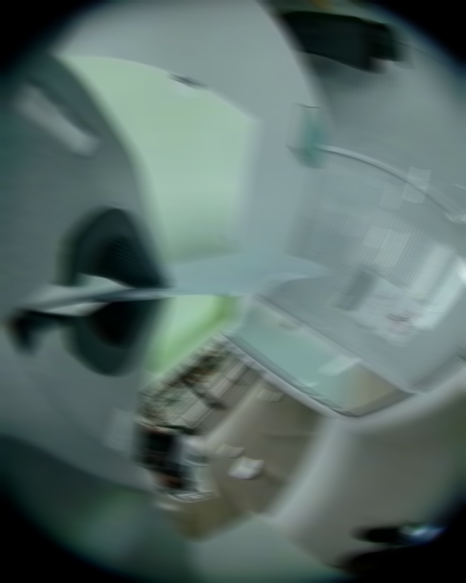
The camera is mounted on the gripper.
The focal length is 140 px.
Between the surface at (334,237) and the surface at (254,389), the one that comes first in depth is the surface at (334,237).
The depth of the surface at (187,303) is 29.9cm.
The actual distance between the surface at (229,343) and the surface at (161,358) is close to 168.7cm.
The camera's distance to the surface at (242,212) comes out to 30.2cm.
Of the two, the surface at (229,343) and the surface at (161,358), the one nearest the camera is the surface at (161,358).
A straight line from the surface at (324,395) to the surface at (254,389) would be 486.6cm long.
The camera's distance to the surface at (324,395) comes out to 126.5cm.
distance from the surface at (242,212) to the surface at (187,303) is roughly 24.8cm
